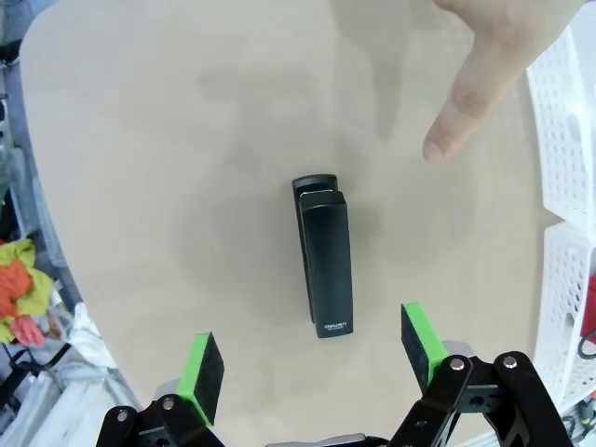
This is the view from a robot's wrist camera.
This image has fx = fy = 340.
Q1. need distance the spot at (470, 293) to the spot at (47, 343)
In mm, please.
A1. ~1665 mm.

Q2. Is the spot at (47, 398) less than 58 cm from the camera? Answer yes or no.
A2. No.

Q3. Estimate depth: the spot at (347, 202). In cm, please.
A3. ~25.3 cm.

